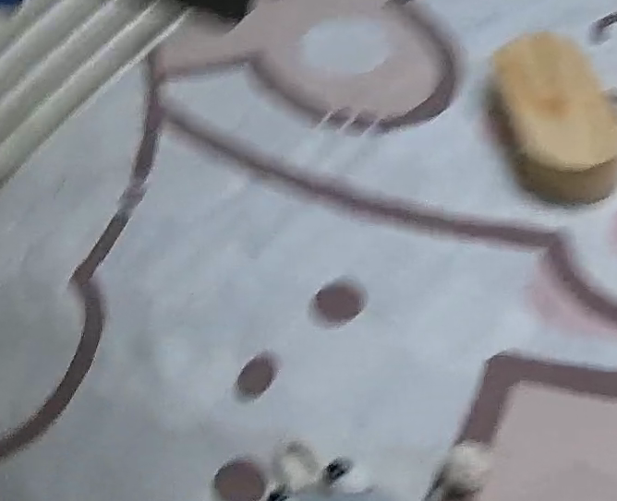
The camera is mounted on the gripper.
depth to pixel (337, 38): 39 cm
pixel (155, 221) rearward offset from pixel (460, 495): 12 cm
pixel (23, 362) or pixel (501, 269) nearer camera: Pixel (501, 269)
